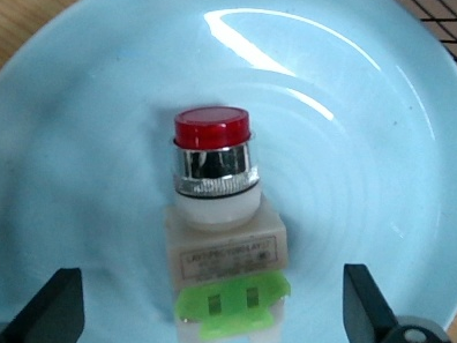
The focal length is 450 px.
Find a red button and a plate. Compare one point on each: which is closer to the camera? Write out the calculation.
Red button: pixel (205, 128), depth ~ 12.9 cm
Plate: pixel (369, 132), depth ~ 17.0 cm
Depths: 12.9 < 17.0
Closer: red button
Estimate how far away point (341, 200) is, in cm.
17.5
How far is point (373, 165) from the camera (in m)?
0.174
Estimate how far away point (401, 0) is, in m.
0.155
